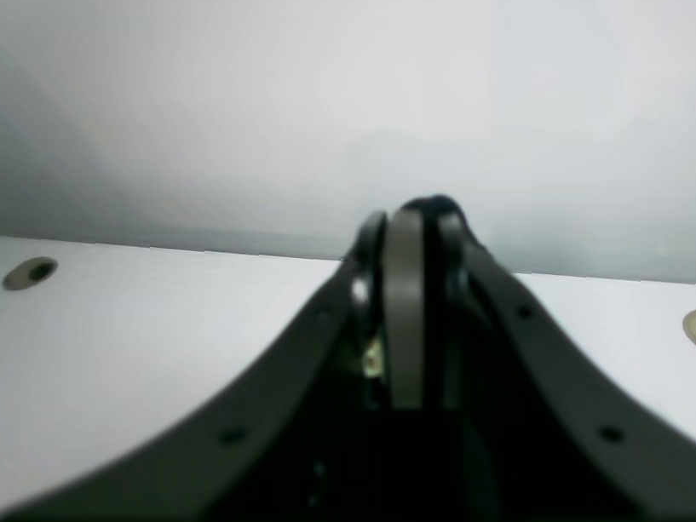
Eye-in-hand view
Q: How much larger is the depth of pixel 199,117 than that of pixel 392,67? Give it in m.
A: roughly 0.124 m
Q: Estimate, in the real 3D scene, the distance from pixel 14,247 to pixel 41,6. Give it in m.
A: roughly 0.387 m
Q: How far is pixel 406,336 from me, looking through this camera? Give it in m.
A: roughly 0.101 m
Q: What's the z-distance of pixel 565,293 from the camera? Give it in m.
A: roughly 0.526 m
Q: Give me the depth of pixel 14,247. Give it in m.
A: roughly 0.838 m
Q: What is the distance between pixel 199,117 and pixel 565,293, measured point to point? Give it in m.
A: roughly 0.524 m
